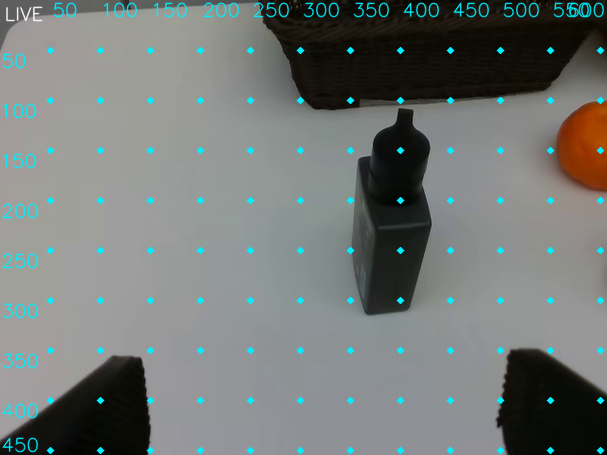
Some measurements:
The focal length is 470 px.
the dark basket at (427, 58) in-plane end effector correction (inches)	right 5 / up 2
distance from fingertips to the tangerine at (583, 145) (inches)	15
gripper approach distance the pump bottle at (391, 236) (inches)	7
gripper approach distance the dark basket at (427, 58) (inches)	15
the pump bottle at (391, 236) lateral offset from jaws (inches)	right 2
